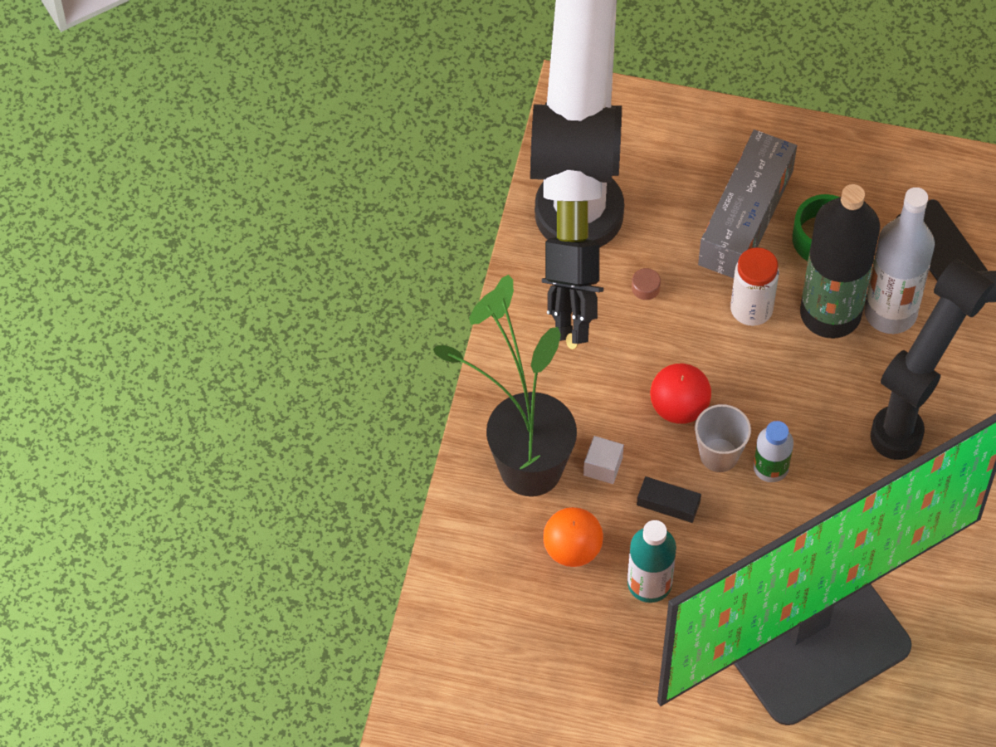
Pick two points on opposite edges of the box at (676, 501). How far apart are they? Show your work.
Actual size ≈ 8.1 cm
Edge pixels: (640, 490), (697, 508)
Size in the image = √((697 − 640)² + (508 − 490)²) = 60 px
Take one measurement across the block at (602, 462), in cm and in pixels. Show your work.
Actual size ≈ 5.6 cm
Edge pixels: (597, 479), (609, 440)
Size in the image = √((609 − 597)² + (479 − 440)²) = 41 px
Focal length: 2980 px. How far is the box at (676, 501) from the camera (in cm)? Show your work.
Distance from the camera = focal length × actual size / size in the image = 2980 × 8.1 / 60 = 402.3 cm
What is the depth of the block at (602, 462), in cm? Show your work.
Distance from the camera = focal length × actual size / size in the image = 2980 × 5.6 / 41 = 407.0 cm
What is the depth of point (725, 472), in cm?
409.1
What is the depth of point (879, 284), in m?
4.105
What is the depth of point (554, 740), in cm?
390.2
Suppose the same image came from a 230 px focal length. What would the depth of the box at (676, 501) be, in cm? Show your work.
Distance from the camera = focal length × actual size / size in the image = 230 × 8.1 / 60 = 31.1 cm
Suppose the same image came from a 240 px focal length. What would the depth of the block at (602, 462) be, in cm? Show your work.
Distance from the camera = focal length × actual size / size in the image = 240 × 5.6 / 41 = 32.8 cm
